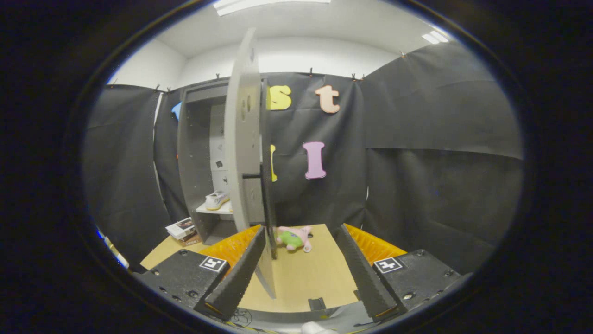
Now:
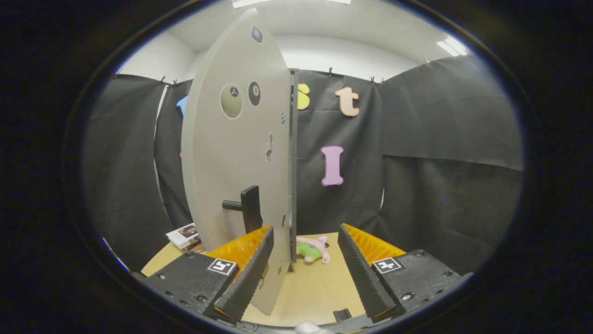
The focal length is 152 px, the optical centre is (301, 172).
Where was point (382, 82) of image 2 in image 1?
[363, 78]
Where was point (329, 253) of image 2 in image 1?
[310, 242]
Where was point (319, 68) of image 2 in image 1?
[300, 69]
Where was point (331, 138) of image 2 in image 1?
[312, 134]
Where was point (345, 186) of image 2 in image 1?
[329, 179]
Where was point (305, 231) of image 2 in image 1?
[291, 223]
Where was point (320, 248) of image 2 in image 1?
[302, 237]
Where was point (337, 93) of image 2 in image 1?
[317, 92]
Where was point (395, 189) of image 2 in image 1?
[379, 181]
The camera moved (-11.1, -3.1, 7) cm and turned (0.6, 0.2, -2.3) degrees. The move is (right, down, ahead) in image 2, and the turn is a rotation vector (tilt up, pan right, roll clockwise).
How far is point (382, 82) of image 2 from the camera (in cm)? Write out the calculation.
Match in image 1: (363, 78)
Lens distortion: too large to triangulate
Depth: about 86.5 cm
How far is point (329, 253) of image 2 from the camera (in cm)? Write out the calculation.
Match in image 1: (310, 242)
Lens distortion: too large to triangulate
Depth: about 72.0 cm
